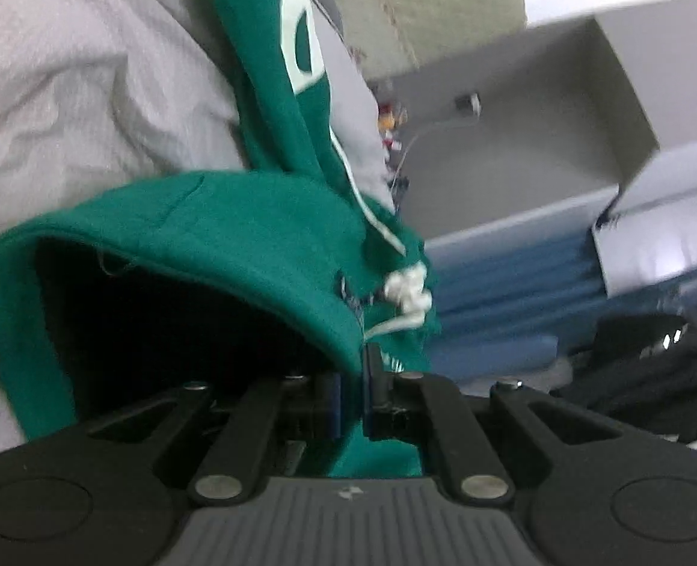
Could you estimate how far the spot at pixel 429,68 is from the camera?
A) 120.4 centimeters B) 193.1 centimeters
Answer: A)
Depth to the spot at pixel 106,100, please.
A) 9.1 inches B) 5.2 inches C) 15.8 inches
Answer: A)
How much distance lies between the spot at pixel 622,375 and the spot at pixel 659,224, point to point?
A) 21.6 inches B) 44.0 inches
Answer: B)
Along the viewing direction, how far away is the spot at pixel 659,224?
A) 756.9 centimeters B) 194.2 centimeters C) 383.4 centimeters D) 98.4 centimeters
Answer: B)
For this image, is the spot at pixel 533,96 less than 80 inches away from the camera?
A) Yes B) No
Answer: A)
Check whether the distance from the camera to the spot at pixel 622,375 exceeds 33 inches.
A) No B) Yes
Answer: B)
